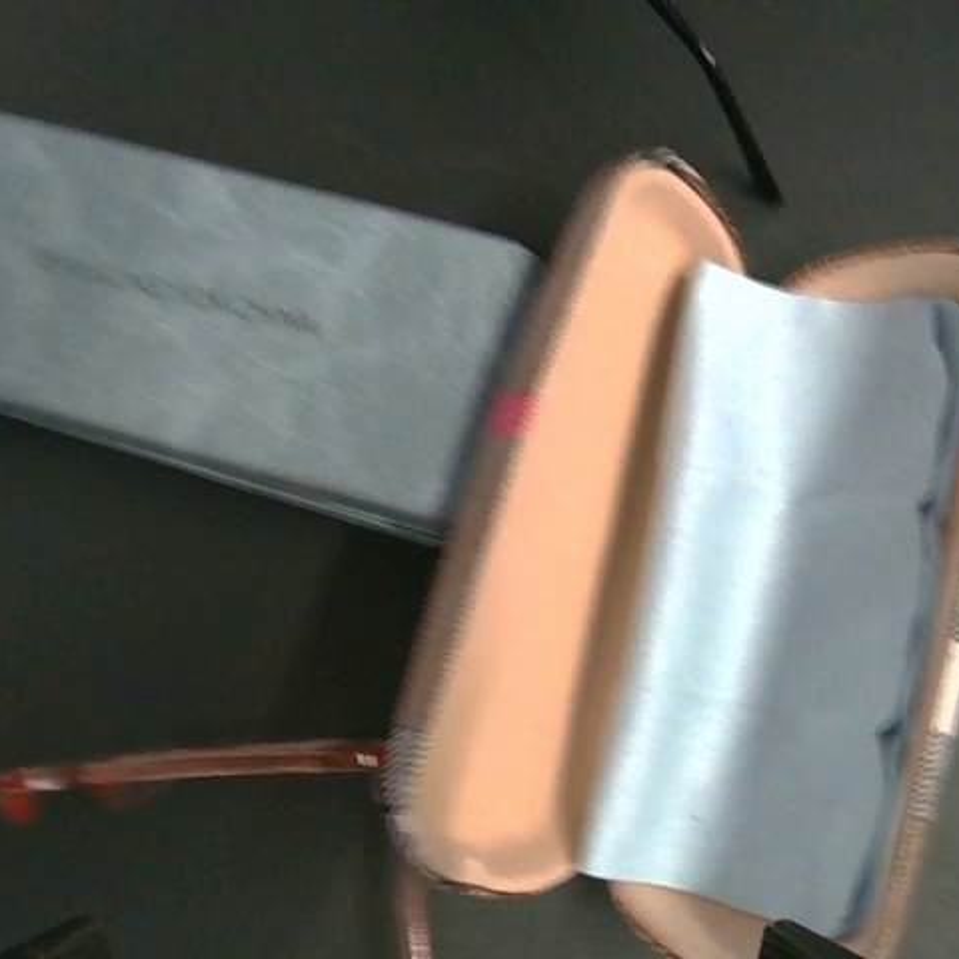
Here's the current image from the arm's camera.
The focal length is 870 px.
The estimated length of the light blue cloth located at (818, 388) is 137 mm.
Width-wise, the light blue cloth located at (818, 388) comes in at 58 mm.
